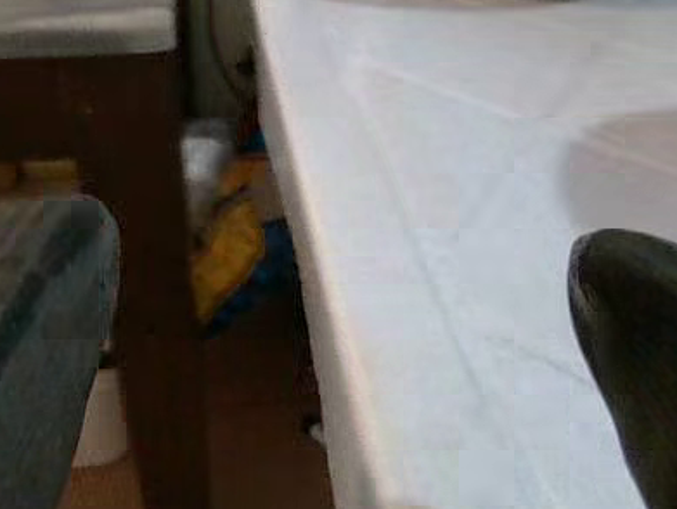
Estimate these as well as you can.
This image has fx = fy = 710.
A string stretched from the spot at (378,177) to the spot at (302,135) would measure 3.6 cm.
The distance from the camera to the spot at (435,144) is 24.7 cm.
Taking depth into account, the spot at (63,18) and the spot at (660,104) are 27.0 cm apart.
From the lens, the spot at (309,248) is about 20.4 cm away.
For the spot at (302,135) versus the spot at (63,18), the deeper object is the spot at (63,18).
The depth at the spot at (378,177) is 22.9 cm.
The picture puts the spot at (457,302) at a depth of 18.5 cm.
